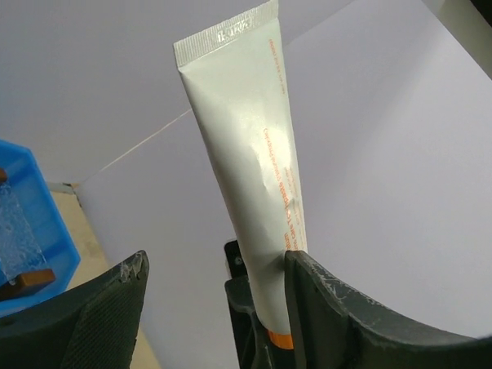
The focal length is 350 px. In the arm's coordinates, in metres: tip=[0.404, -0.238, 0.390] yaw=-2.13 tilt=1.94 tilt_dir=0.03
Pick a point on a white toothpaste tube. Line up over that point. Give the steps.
White toothpaste tube: pixel (229, 59)
Going straight down, the gripper lands at: (222, 258)
Offset right in the image ≈ -0.057 m
Offset up in the image ≈ -0.031 m (as if seen from straight overhead; perspective puts the point's pixel above the landing spot)
Image right, in the arm's axes = (cos(yaw), sin(yaw)) = (cos(-2.13), sin(-2.13)) = (-0.531, -0.848)
Image up, in the arm's axes = (-sin(yaw), cos(yaw)) = (0.848, -0.531)
Move = offset right · image right + offset up · image up = -0.057 · (-0.531, -0.848) + (-0.031) · (0.848, -0.531) = (0.004, 0.065) m
New position = tip + move = (0.404, -0.238) + (0.004, 0.065) = (0.408, -0.173) m
Distance to move = √(0.004² + 0.065²) = 0.065 m
Already lined up (within 0.02 m)? 0.065 ≥ 0.02, so no
